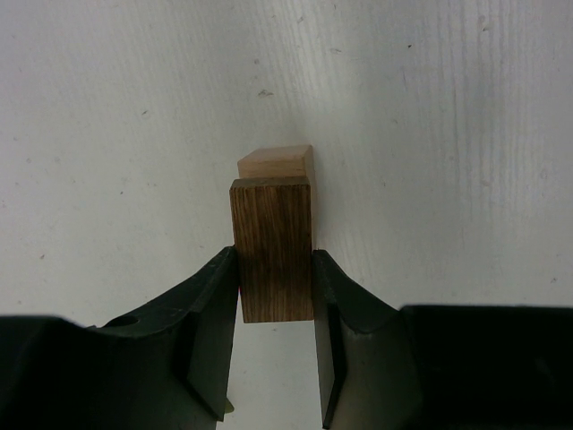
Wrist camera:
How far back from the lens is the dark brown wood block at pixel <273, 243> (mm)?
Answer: about 131 mm
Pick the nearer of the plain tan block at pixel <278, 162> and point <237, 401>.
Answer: the plain tan block at pixel <278, 162>
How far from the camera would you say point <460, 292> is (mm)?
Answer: about 187 mm
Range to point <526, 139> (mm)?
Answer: about 154 mm
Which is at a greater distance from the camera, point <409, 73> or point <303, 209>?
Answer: point <409, 73>
